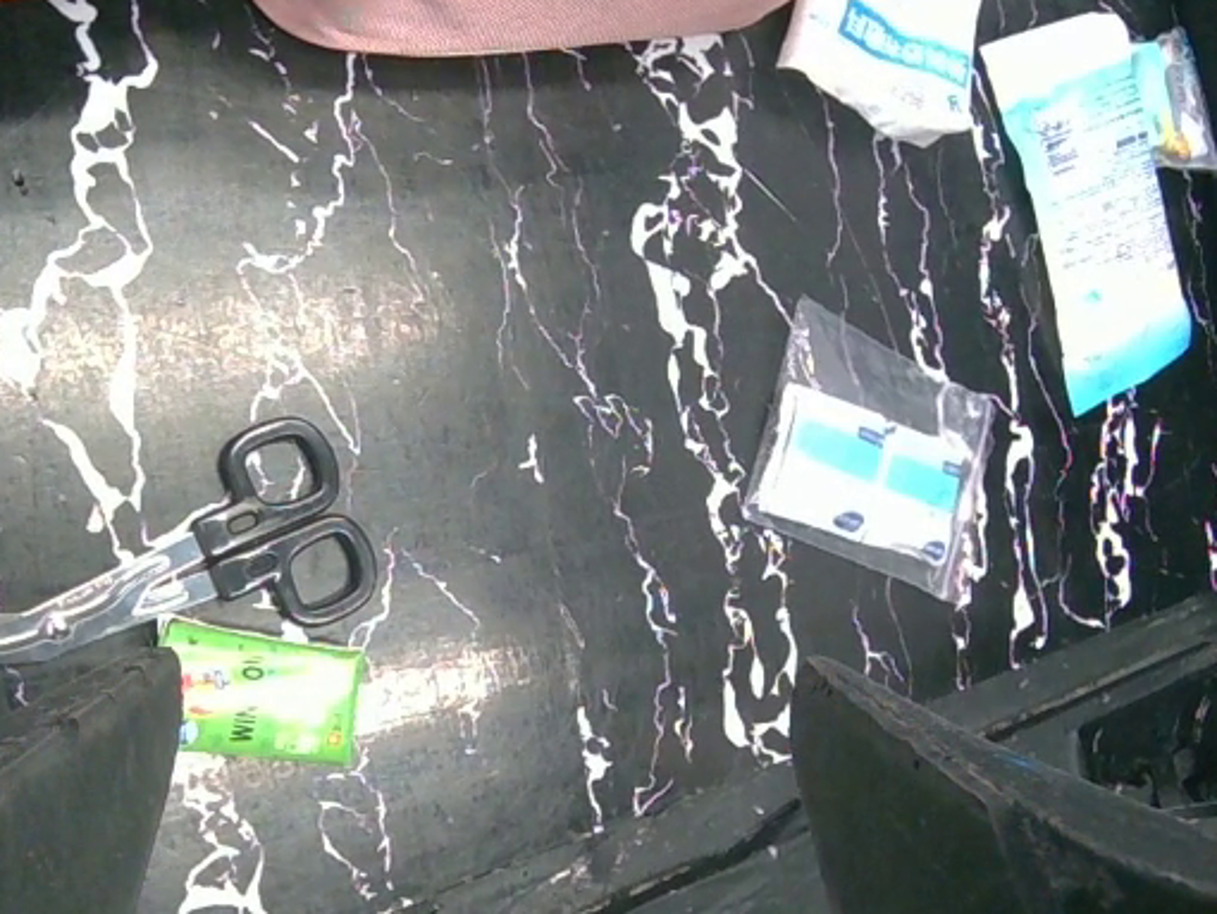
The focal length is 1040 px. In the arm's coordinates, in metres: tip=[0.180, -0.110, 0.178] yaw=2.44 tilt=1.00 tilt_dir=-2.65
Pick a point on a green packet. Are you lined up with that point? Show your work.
Green packet: at (263, 693)
Where the gripper would land if lowered straight down: (212, 626)
Offset right in the picture ≈ 0.013 m
Offset up in the picture ≈ -0.019 m
Picture right, in the arm's axes = (cos(yaw), sin(yaw)) = (cos(2.44), sin(2.44)) = (-0.764, 0.645)
Picture up, in the arm's axes = (-sin(yaw), cos(yaw)) = (-0.645, -0.764)
Move = offset right × picture right + offset up × picture up = 0.013 × (-0.764, 0.645) + (-0.019) × (-0.645, -0.764) = (0.002, 0.023) m
Goal = tip + move = (0.180, -0.110) + (0.002, 0.023) = (0.182, -0.087) m
Distance to move = √(0.002² + 0.023²) = 0.023 m
Lined up (within 0.02 m)? 0.023 ≥ 0.02, so no
